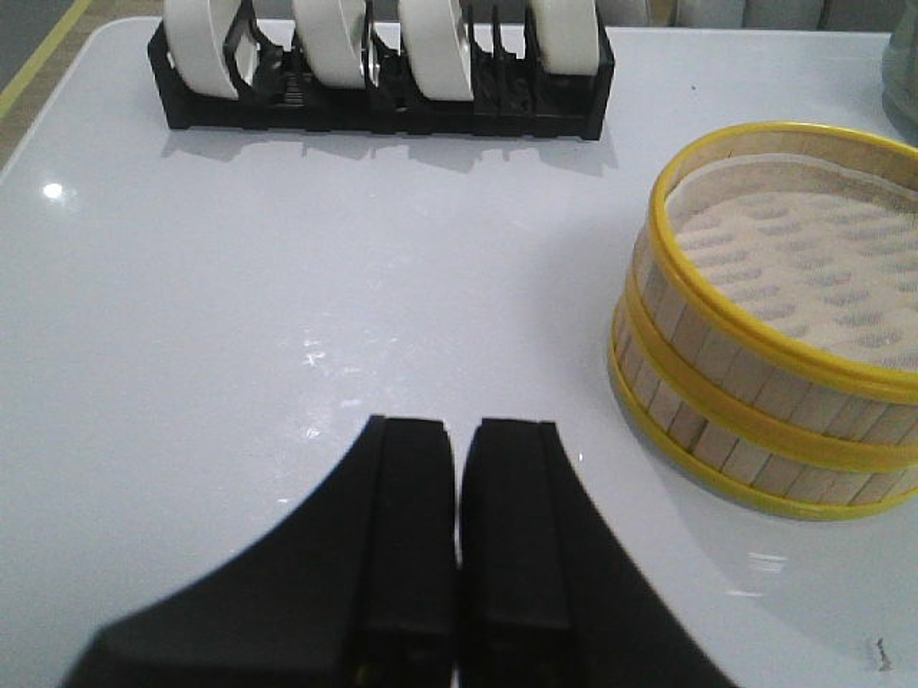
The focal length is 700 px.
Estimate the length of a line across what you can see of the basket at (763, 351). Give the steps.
Real size: about 24.3 cm
Opposite edges: (763, 123), (763, 508)
Size in pixels = 508 - 123 = 385 px
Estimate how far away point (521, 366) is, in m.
0.480
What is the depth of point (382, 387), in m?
0.463
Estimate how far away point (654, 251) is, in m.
0.389
